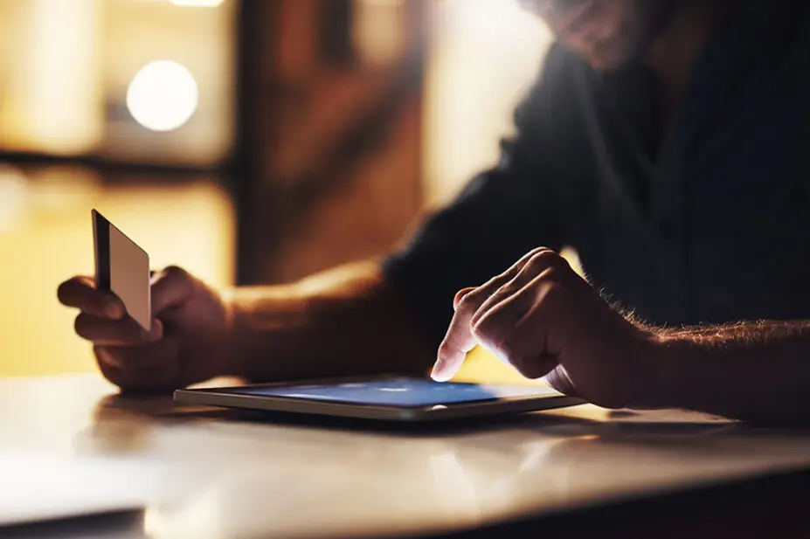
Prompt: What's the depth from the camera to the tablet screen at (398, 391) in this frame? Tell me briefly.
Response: 34 in or so.

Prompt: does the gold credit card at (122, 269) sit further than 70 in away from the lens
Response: no

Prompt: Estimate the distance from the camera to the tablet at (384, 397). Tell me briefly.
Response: Roughly 32 in.

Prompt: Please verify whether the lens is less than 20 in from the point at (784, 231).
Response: no

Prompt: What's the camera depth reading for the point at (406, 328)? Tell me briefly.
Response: About 50 in from the camera.

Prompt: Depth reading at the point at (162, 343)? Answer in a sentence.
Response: It's 41 in away.

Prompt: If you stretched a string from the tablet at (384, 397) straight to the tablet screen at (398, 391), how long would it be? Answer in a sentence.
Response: They're about 2 in apart.

